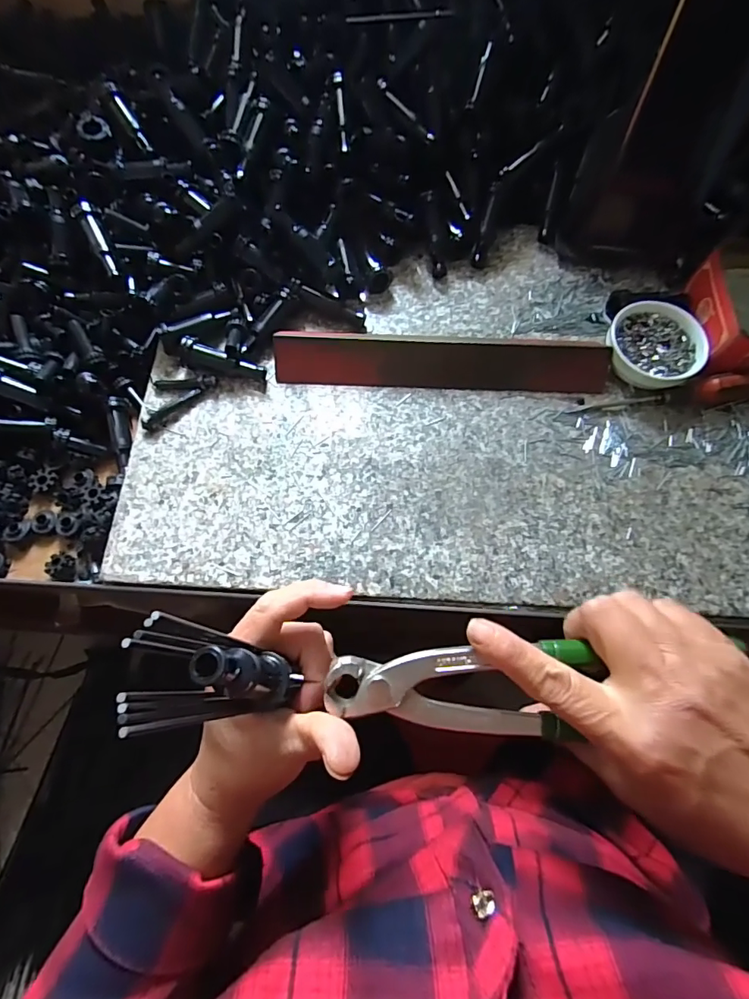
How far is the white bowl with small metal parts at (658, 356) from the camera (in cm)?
37.5
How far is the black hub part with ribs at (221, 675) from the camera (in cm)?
19.5
